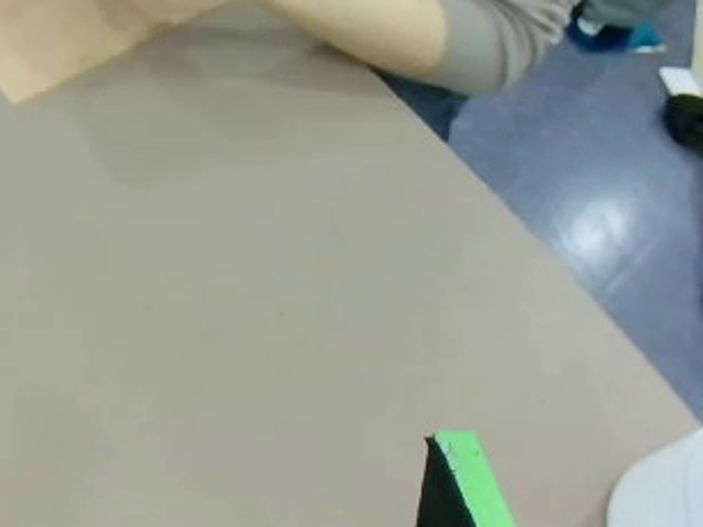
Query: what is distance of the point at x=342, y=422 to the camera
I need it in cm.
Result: ~53.0 cm.
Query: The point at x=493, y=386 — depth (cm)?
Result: ~57.4 cm.
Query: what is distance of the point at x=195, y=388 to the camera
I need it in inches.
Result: ~20.1 in.
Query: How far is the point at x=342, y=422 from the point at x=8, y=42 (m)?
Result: ~0.380 m.
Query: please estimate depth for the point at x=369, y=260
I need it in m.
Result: ~0.591 m.
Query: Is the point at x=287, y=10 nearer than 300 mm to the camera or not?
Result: No.
